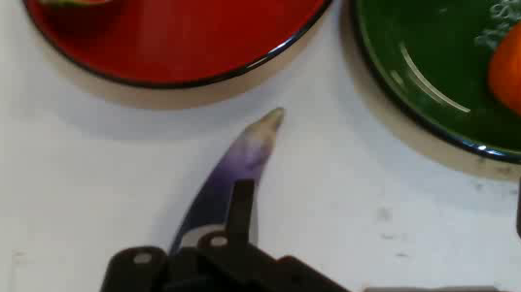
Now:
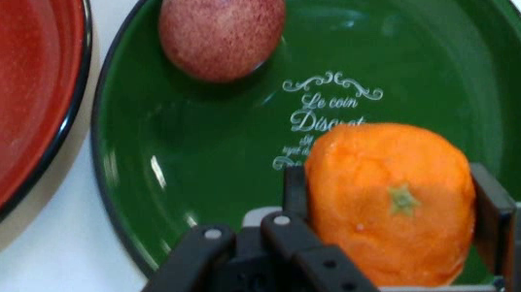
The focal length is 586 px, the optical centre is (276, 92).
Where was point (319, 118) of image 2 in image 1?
[514, 11]
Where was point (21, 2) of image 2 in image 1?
out of view
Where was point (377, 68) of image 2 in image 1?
out of view
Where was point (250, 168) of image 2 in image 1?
[457, 41]
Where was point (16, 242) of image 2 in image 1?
[280, 72]
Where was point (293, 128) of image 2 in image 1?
[492, 16]
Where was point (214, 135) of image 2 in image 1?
[430, 15]
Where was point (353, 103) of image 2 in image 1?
out of view
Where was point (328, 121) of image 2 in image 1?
out of view
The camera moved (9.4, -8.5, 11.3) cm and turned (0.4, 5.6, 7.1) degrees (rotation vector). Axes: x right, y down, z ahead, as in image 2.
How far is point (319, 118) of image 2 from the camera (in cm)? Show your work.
In image 1: (514, 11)
Lens distortion: small
Corrected for the turn = (514, 11) rotated by (-0.4, -5.6, -7.1) degrees = (439, -7)
Parallax in y = -7 − 118 = -125 px
Pixels from centre = -7 − 92 = -99 px
Depth = (focal length × move down − pixels from centre × move ahead) / parallax = (586 × (-8.5) − (-99) × 11.3) / (-125) = (-4981 − (-1118.7)) / (-125) = -3862.3 / (-125) = 30.9 cm
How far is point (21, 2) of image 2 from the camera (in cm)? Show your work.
In image 1: out of view, so can't triangulate
Depth by eye ≈ 33.6 cm
